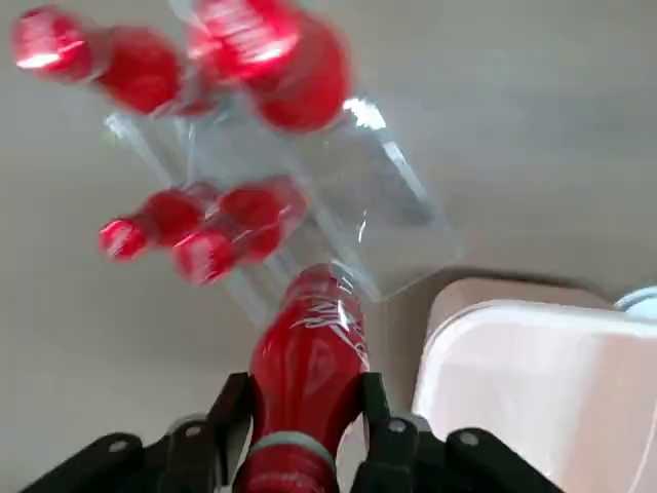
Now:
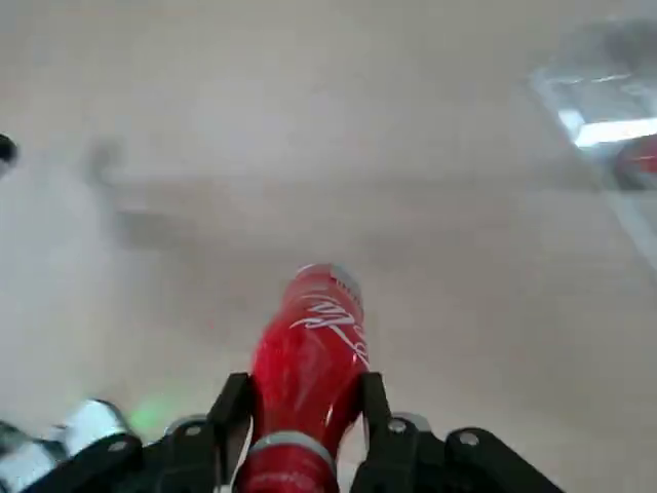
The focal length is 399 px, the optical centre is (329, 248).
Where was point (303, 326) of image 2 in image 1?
moved
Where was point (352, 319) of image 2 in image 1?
moved
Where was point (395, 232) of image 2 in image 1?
[47, 265]
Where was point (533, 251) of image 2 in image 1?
[166, 276]
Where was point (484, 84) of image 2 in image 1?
[94, 122]
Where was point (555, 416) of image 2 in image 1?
hidden
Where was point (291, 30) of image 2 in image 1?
out of view
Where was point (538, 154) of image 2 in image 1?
[151, 189]
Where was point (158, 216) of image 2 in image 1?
out of view
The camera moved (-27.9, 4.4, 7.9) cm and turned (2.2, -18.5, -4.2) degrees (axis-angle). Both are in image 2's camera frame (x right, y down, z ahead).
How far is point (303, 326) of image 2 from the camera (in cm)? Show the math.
Match in image 1: it moved, so can't triangulate
Depth by eye ≈ 16.3 cm
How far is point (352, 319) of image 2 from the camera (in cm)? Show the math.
Match in image 1: it moved, so can't triangulate
Depth by eye ≈ 18.4 cm
